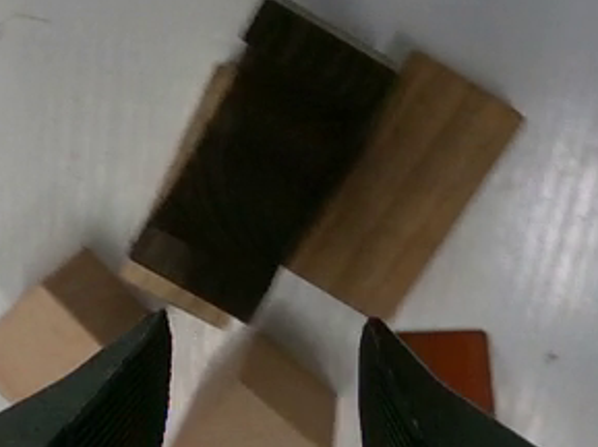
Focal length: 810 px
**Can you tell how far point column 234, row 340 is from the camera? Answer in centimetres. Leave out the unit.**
21.8

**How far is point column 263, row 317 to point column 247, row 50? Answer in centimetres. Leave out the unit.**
7.7

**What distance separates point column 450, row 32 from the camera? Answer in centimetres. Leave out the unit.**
19.0

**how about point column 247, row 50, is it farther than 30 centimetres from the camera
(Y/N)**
N

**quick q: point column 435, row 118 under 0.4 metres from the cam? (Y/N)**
Y

